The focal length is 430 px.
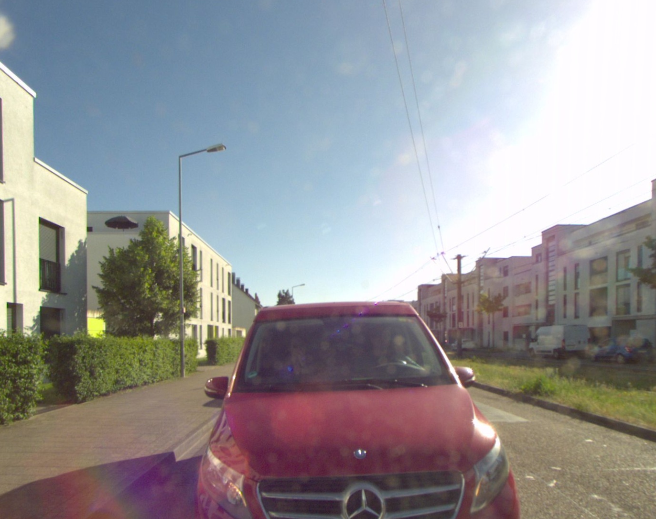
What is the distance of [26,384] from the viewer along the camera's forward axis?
286 inches

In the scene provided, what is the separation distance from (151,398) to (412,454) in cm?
1031

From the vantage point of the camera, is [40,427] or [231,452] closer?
[231,452]

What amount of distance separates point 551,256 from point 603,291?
908cm

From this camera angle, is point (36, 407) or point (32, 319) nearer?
point (36, 407)

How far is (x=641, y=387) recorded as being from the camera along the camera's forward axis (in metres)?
12.7

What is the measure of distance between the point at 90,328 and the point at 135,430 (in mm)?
14340

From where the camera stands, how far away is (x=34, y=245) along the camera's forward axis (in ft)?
45.3

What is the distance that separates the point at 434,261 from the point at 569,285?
21293mm

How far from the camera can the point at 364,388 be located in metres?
3.82

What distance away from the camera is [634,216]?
38.1 m

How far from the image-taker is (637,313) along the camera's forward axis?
34.5 m

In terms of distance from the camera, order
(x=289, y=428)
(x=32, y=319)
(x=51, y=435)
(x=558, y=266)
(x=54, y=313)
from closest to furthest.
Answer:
(x=289, y=428)
(x=51, y=435)
(x=32, y=319)
(x=54, y=313)
(x=558, y=266)

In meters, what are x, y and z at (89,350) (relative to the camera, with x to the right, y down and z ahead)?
(-5.48, 2.09, 9.68)

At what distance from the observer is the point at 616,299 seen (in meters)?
37.1

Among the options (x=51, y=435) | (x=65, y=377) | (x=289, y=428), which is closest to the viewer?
(x=289, y=428)

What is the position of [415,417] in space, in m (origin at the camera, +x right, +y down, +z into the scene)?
(0.55, 0.98, 2.59)

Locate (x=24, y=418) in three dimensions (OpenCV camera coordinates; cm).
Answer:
(-545, 284, 733)

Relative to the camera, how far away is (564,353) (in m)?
30.5

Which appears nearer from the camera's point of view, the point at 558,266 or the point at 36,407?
the point at 36,407

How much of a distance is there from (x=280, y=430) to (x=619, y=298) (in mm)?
42334

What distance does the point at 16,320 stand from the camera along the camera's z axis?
41.7ft

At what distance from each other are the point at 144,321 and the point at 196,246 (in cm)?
1584
